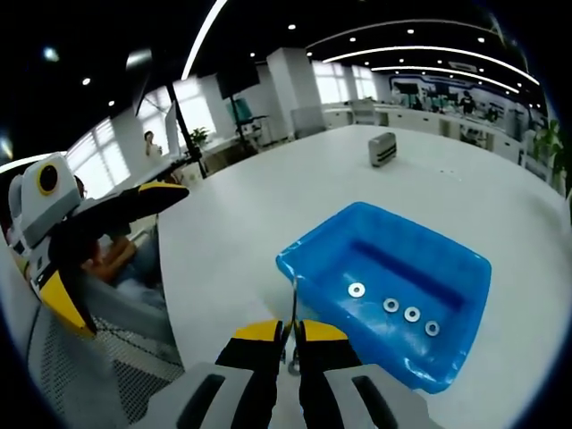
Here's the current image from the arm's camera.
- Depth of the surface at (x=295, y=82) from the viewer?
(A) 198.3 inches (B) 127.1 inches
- B
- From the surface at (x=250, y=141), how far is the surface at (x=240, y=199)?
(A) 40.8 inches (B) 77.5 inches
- B
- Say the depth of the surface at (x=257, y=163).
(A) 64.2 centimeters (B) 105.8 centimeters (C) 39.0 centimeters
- A
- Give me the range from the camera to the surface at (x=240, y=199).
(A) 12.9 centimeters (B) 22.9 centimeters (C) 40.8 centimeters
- C
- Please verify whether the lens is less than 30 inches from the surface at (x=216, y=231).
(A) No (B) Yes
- B
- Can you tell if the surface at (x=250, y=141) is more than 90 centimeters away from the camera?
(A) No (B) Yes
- B
